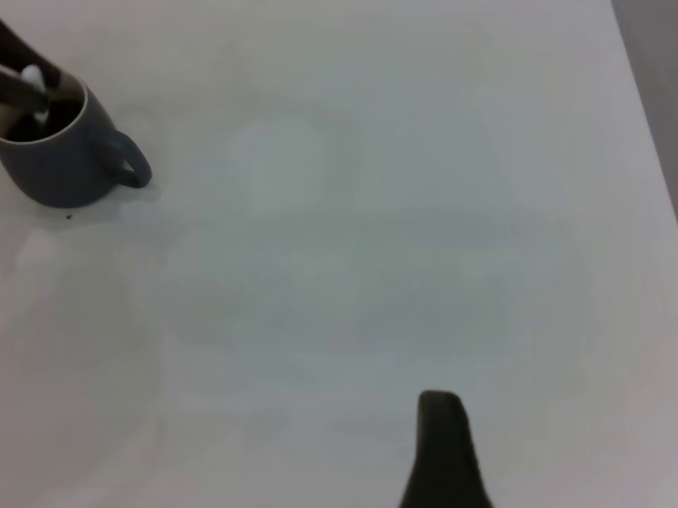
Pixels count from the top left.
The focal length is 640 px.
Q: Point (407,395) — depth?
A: 48.3 cm
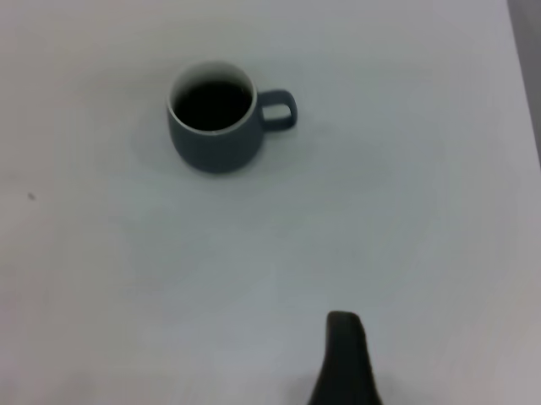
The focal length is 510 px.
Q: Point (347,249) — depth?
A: 51.1 cm
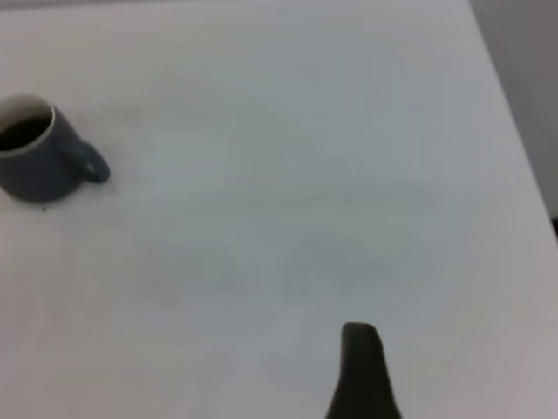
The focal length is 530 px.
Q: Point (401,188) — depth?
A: 56.8 cm
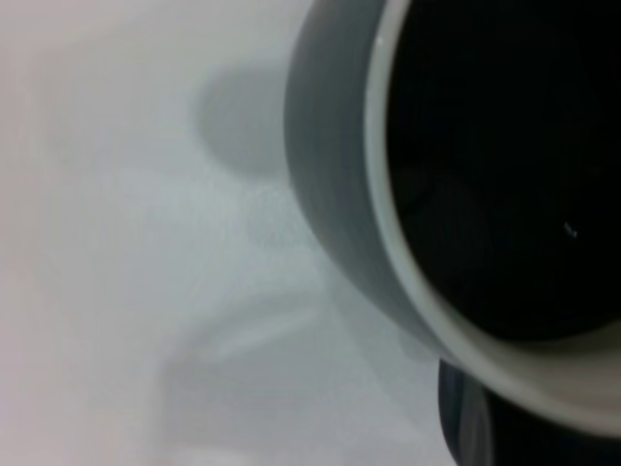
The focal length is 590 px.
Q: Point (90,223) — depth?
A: 17.2 cm
